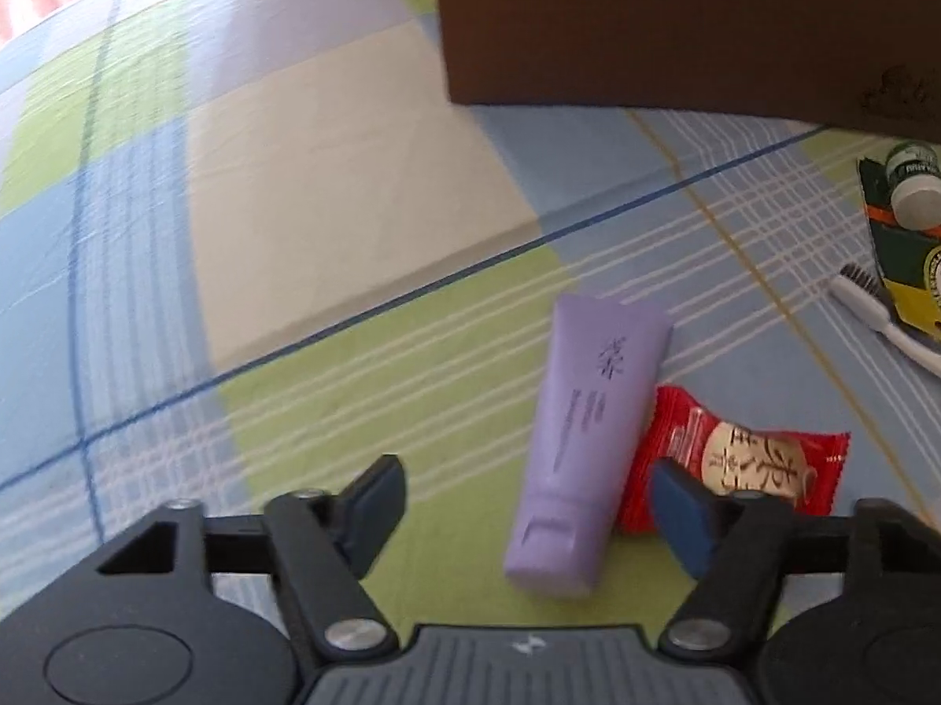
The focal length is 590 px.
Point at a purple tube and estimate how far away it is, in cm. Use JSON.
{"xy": [608, 350], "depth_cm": 20.0}
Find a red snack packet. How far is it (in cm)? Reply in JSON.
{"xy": [800, 467], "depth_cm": 16.7}
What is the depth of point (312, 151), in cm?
26.1
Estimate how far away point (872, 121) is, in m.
0.270
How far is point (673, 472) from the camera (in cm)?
12.3
